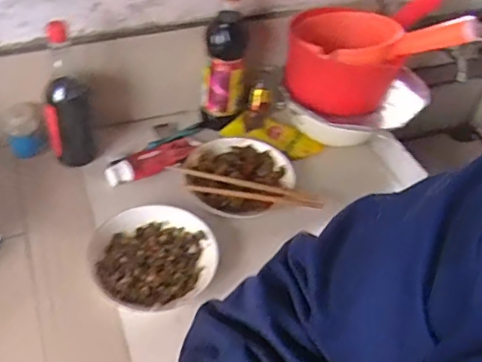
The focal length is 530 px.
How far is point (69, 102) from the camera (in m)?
0.804
